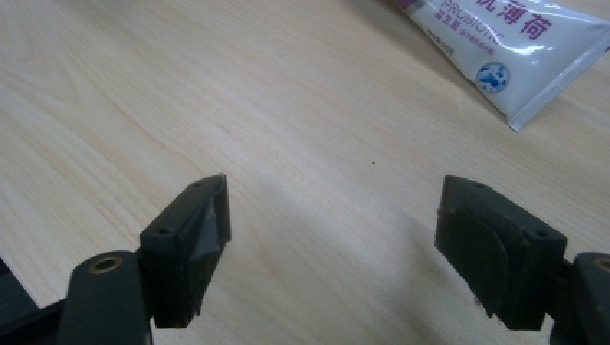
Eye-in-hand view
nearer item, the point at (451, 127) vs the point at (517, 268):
The point at (517, 268)
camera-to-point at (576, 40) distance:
0.116 metres
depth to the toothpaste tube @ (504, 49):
0.125 metres
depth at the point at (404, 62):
0.152 metres
